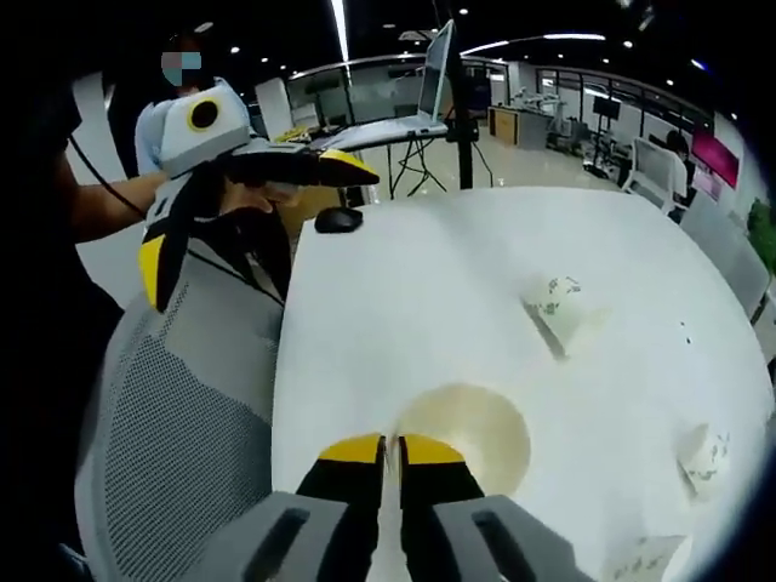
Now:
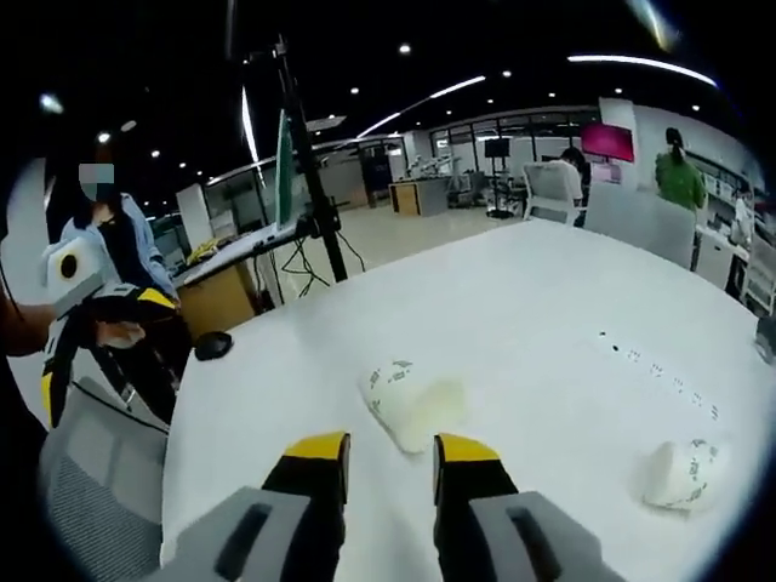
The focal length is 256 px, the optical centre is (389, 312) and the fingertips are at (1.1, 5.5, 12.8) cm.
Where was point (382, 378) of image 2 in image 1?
[560, 287]
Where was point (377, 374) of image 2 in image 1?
[555, 282]
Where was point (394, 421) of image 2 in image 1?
[568, 324]
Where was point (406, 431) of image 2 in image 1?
[573, 335]
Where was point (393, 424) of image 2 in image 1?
[561, 327]
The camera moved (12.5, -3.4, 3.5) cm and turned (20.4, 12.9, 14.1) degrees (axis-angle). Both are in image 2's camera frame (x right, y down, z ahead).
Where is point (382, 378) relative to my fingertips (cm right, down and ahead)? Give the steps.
In image 1: (560, 287)
Lens distortion: too large to triangulate
Estimated depth ≈ 21.4 cm
Right of the camera ≈ -0.6 cm
Down from the camera ≈ 5.7 cm
Offset = (right, down, depth) − fingertips = (-0.6, 5.7, 21.4) − (1.1, 5.5, 12.8) = (-1.7, 0.2, 8.6) cm
Is that point where the fingertips would close? no
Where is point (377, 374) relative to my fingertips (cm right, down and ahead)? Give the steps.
In image 1: (555, 282)
Lens distortion: too large to triangulate
Estimated depth ≈ 22.3 cm
Right of the camera = (x − centre x) × depth ÷ focal length = (377 − 389) × 22.3 ÷ 256 = -1.0 cm
Down from the camera = (y − centre y) × depth ÷ focal length = (374 − 312) × 22.3 ÷ 256 = 5.4 cm
Offset = (right, down, depth) − fingertips = (-1.0, 5.4, 22.3) − (1.1, 5.5, 12.8) = (-2.1, -0.1, 9.5) cm
Is that point where the fingertips would close? no
